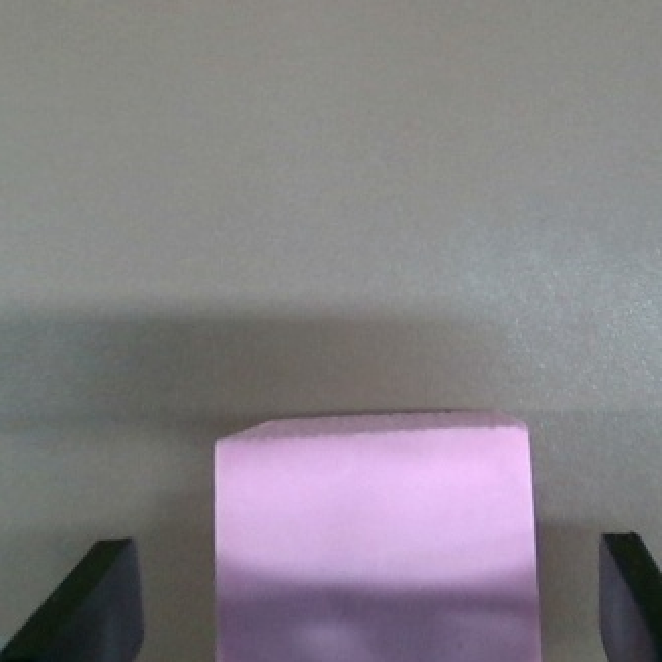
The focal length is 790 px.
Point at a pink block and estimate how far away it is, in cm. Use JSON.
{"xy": [381, 608], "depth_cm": 13.9}
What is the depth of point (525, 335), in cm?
20.4
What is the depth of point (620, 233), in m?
0.207
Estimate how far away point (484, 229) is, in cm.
20.7
